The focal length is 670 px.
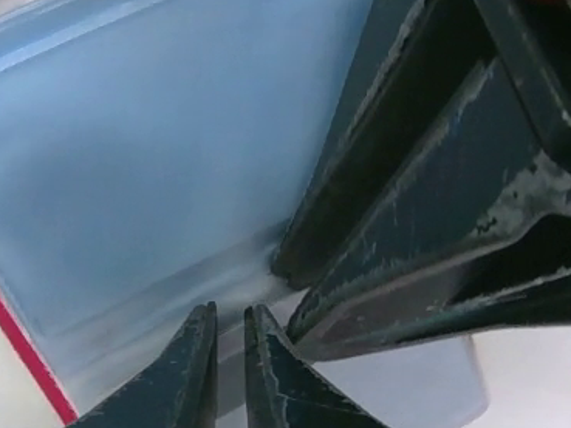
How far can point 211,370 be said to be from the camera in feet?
0.418

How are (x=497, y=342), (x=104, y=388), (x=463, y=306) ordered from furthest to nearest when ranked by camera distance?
(x=497, y=342), (x=104, y=388), (x=463, y=306)

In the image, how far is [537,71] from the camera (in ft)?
0.268

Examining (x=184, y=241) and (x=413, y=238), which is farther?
(x=184, y=241)

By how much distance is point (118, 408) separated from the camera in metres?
0.086

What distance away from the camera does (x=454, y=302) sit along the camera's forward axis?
12.2 cm

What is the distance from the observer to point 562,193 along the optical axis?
0.255ft

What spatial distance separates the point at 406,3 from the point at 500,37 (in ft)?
0.096

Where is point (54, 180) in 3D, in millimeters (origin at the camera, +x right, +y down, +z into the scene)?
(-44, -6, 126)

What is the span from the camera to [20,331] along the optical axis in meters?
0.137

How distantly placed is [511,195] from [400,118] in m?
0.045

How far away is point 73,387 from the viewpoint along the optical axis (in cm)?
14.2

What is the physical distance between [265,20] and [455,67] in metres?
0.038

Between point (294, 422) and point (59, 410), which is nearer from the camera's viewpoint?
point (294, 422)

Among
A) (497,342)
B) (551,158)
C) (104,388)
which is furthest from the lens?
(497,342)

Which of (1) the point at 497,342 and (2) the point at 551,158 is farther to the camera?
(1) the point at 497,342

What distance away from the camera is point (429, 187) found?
99mm

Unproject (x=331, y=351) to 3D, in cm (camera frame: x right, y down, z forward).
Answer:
(0.9, 2.8, 13.7)

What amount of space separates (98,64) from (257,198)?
4.4 cm

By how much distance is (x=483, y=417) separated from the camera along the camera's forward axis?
0.204 meters

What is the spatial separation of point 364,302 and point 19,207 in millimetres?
67

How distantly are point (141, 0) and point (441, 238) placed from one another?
2.77 inches

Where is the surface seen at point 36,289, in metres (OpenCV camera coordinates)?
(-0.050, 0.015, 0.131)
